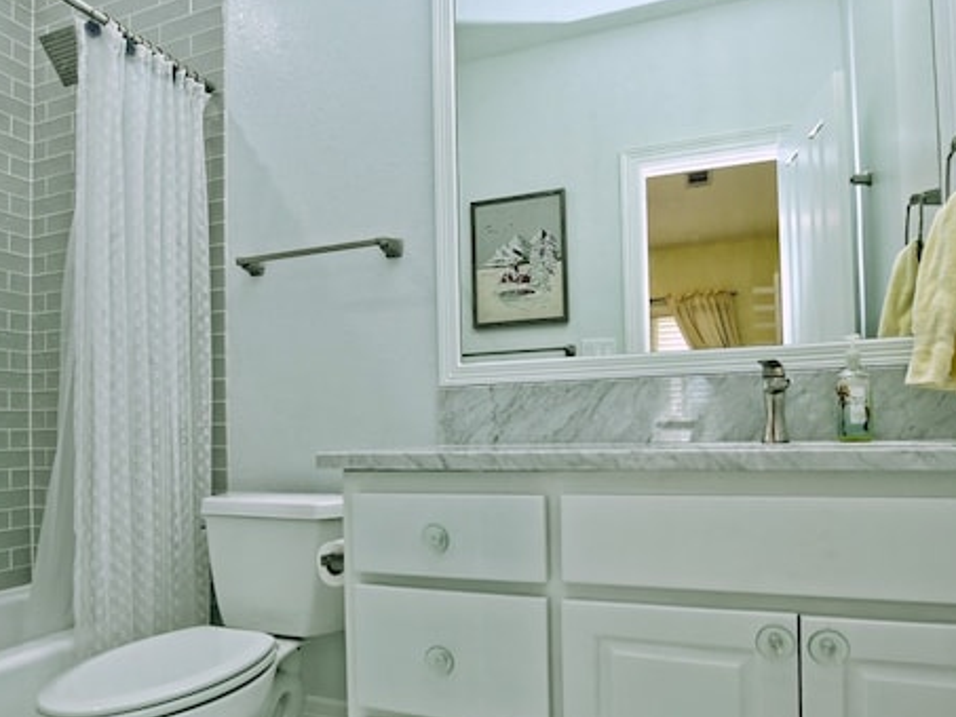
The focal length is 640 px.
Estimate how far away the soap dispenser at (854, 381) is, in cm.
126.1
